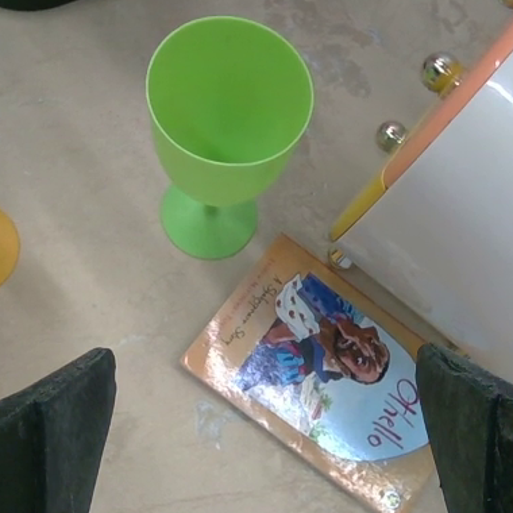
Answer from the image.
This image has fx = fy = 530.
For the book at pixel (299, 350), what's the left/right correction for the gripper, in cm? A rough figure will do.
3cm to the right
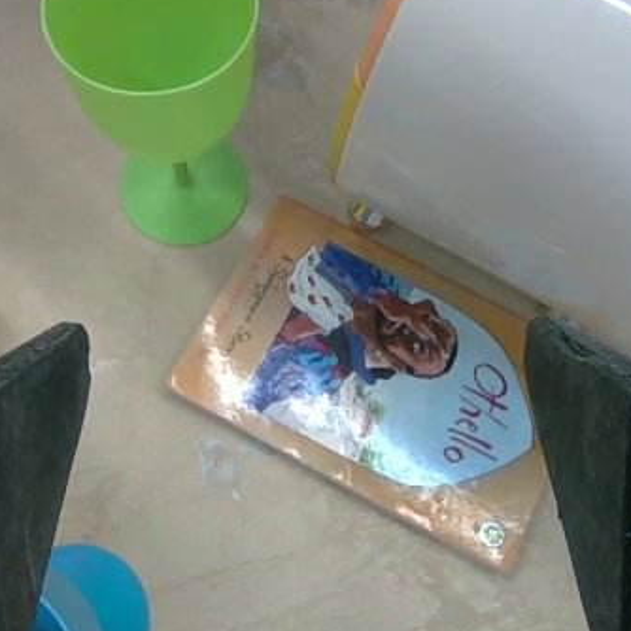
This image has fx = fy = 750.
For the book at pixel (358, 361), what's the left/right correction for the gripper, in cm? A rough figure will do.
3cm to the right
